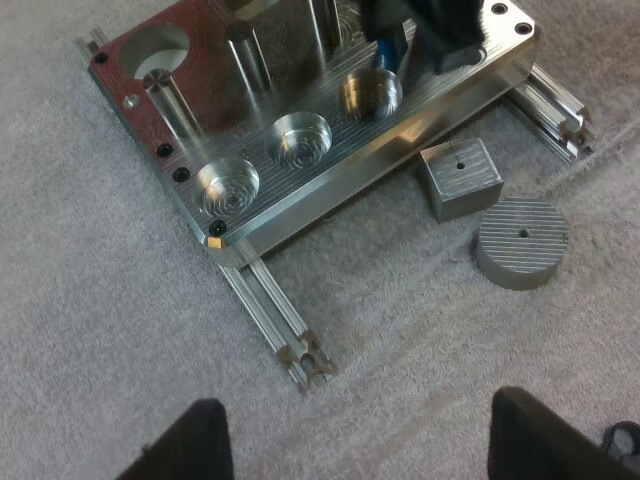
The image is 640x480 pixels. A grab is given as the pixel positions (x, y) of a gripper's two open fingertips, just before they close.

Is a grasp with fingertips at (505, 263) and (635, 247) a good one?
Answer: No

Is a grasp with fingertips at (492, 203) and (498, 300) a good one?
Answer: No

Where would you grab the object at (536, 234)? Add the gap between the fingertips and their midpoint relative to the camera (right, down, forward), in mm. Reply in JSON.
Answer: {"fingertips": [[460, 232], [577, 268]], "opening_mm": 71, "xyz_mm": [112, -1, 371]}

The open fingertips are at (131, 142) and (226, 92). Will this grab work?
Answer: Yes

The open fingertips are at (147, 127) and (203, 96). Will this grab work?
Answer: Yes

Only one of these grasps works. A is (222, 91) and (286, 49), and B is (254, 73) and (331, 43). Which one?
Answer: A

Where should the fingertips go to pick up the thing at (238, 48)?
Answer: [[223, 77], [282, 56]]

